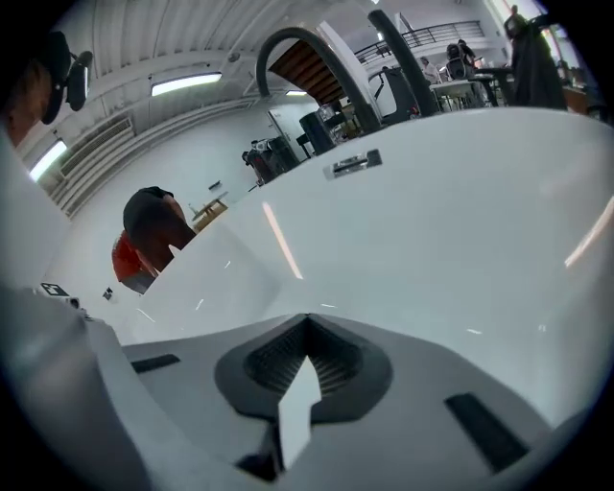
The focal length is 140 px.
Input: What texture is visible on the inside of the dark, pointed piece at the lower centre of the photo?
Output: The inside of the dark piece has a ridged texture.
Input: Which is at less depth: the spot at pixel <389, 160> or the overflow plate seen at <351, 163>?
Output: the spot at pixel <389, 160>
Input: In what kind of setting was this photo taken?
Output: It was taken in a large indoor space with white walls, a high ceiling and long ceiling lights.
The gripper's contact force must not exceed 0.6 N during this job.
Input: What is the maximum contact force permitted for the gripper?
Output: 0.6 N
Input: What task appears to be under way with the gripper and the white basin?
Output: Possibly cleaning or inspecting the basin
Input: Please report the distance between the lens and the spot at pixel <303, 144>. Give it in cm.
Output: around 228.9 cm
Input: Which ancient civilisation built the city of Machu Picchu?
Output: The Inca civilisation
